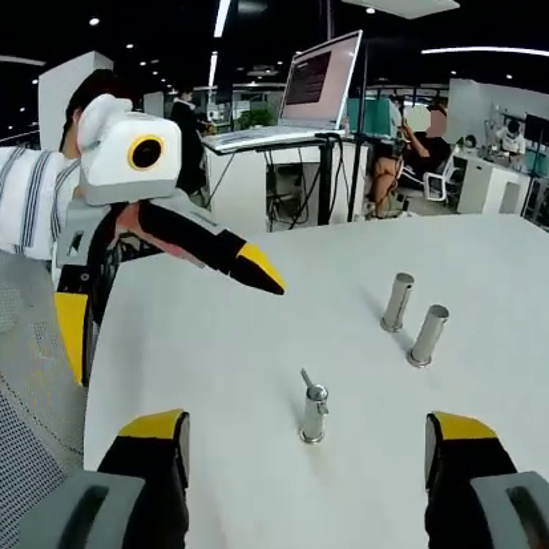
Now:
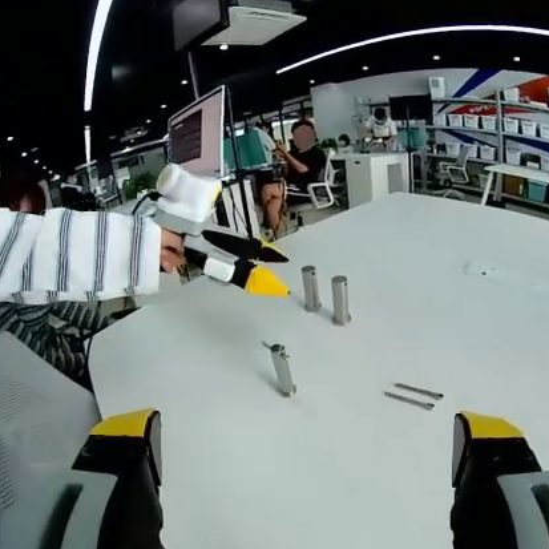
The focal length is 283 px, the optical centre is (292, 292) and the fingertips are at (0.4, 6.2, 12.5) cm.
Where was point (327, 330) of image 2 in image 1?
[398, 365]
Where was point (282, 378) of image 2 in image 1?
[309, 423]
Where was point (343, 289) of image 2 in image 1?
[439, 325]
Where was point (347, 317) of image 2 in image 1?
[427, 359]
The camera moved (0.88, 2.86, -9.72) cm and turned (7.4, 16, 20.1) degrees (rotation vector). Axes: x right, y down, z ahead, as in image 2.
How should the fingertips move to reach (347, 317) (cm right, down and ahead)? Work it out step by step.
In image 1: (427, 359)
Lens distortion: large, but it mostly cancels out here
Corrected for the turn = (427, 359) rotated by (-7.4, -16, -20.1) degrees = (362, 355)
Disparity in y = 355 − 317 = 38 px
Pixels from centre = 355 − 292 = 63 px
Depth = (focal length × move down − pixels from centre × move ahead) ÷ disparity = (283 × 2.86 − 63 × (-9.72)) ÷ 38 = (809.38 − (-612.36)) ÷ 38 = 1421.74 ÷ 38 = 37.4 cm
Right of the camera = (x − centre x) × depth ÷ focal length = (347 − 292) × 37.4 ÷ 283 = 7.3 cm
Down from the camera = (y − centre y) × depth ÷ focal length = (317 − 292) × 37.4 ÷ 283 = 3.3 cm
From the fingertips = (right, down, depth) − fingertips = (7.3, 3.3, 37.4) − (0.4, 6.2, 12.5) = (6.9, -2.9, 24.9) cm
Would closing now pinch that exact spot? no
